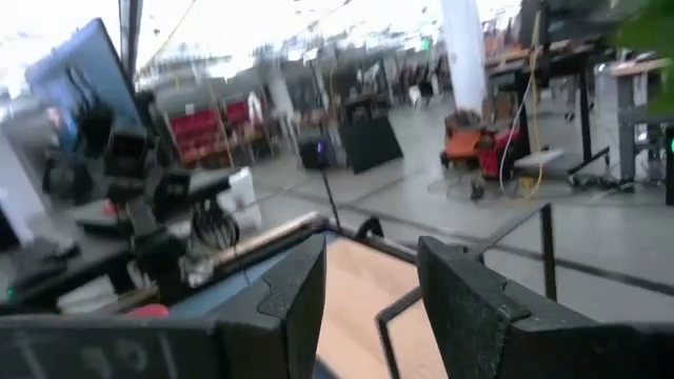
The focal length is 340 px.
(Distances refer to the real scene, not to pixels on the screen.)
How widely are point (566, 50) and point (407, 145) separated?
8.287ft

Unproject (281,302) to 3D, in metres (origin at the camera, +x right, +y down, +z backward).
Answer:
(-0.011, 0.021, -0.065)

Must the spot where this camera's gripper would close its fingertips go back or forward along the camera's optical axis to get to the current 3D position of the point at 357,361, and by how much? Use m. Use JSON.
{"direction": "forward", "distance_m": 0.265}

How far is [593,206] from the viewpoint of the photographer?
2.29 m

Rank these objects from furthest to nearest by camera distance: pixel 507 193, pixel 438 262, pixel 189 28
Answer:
1. pixel 189 28
2. pixel 507 193
3. pixel 438 262

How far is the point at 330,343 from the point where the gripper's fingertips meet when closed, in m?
0.35

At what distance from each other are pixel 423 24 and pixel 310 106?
205.6cm

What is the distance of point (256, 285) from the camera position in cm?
7.2

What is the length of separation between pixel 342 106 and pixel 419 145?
4.129ft

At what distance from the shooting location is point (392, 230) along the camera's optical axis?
277.2 centimetres

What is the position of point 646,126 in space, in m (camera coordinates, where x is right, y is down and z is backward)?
(2.109, -0.447, -2.333)

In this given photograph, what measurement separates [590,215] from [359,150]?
2.84m

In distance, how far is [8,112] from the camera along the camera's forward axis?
2707 millimetres

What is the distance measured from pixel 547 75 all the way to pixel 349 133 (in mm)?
2387

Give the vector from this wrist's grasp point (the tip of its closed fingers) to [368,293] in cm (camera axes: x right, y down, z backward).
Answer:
(2.9, 12.8, -38.3)

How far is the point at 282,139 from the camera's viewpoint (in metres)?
5.10

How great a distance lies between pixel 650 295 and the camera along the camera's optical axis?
1462 millimetres

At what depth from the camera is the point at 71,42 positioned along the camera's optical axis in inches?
37.65

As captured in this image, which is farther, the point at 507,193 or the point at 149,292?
the point at 507,193

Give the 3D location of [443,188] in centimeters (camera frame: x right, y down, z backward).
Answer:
(101.3, -2.5, -335.4)

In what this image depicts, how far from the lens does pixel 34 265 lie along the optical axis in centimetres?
94.3

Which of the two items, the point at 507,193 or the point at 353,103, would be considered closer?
the point at 507,193

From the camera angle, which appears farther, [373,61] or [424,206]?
[373,61]

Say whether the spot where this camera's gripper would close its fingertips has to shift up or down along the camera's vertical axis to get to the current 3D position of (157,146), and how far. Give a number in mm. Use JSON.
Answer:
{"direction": "up", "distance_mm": 93}

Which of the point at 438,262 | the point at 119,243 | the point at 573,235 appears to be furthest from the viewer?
the point at 573,235

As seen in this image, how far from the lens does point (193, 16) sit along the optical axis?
4506 mm

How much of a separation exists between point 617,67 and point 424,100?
3129 millimetres
